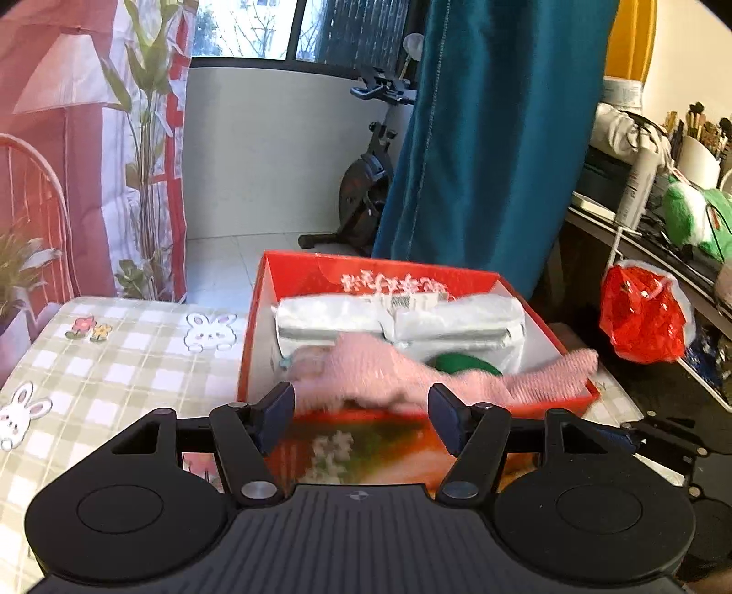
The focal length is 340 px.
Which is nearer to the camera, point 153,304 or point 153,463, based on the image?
point 153,463

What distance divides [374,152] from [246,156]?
0.709 meters

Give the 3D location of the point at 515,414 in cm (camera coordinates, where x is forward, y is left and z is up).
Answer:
(22.7, -11.6, -7.9)

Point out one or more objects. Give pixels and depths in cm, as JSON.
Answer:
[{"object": "pink knit cloth", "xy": [375, 370], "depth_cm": 20.4}]

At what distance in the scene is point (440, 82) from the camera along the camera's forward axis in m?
0.363

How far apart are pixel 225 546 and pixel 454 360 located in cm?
31.6

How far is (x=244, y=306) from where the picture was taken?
1376 millimetres

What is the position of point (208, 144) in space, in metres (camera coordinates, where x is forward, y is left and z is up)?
(1.572, 0.818, 0.889)

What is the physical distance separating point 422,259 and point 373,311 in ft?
0.651

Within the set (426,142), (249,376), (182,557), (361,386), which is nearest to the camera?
(182,557)

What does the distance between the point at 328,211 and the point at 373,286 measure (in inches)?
69.26

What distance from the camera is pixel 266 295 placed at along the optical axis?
0.326 metres

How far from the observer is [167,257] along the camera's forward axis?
814 mm

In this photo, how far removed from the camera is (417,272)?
40.9 centimetres

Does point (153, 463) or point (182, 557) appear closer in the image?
point (182, 557)

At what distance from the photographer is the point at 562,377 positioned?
0.855 ft

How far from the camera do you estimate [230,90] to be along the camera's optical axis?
1455 mm

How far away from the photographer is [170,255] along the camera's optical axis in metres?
0.836
